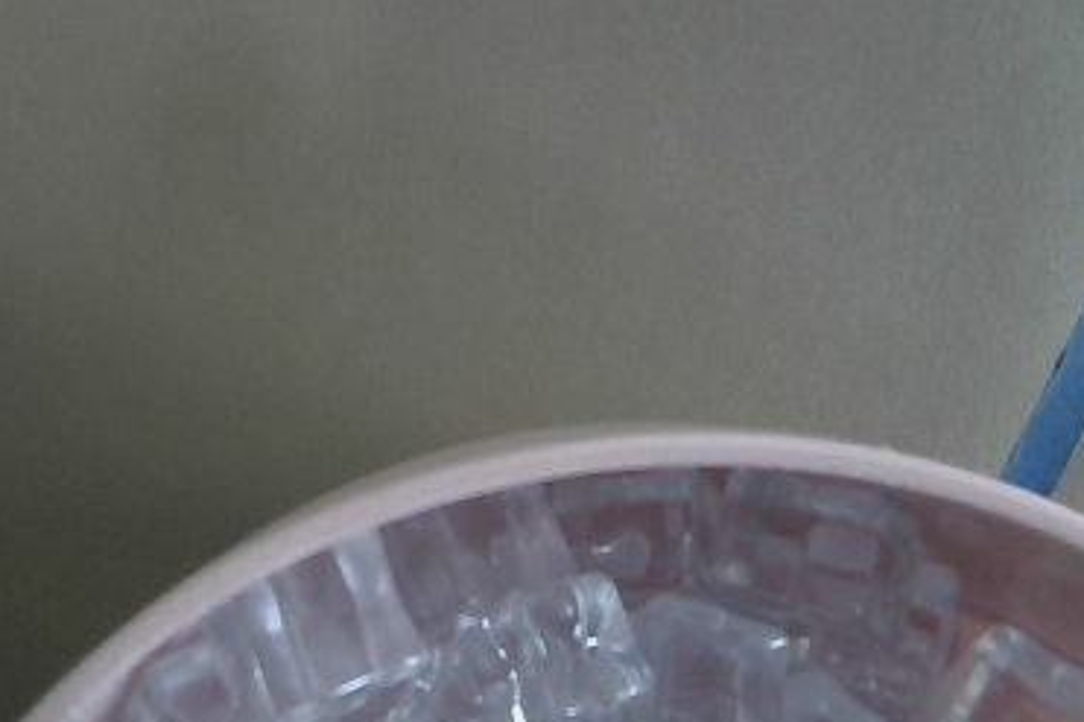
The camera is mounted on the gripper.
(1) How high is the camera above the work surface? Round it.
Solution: The lens's height over the work surface is 24 cm.
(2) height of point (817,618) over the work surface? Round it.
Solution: Relative to the work surface, the height of point (817,618) is 5 cm.
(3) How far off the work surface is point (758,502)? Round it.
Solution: Relative to the work surface, the height of point (758,502) is 4 cm.
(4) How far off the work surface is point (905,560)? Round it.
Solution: Measured up from the work surface, point (905,560) is at 5 cm.
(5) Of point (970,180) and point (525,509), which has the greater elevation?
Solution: Of point (970,180) and point (525,509), point (525,509) is higher.
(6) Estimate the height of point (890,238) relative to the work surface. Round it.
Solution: Point (890,238) is 0 cm above the work surface.
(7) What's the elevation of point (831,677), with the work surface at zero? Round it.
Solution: Relative to the work surface, the height of point (831,677) is 5 cm.
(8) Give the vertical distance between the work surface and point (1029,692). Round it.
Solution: Measured up from the work surface, point (1029,692) is at 5 cm.
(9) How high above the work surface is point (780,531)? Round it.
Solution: Measured up from the work surface, point (780,531) is at 5 cm.
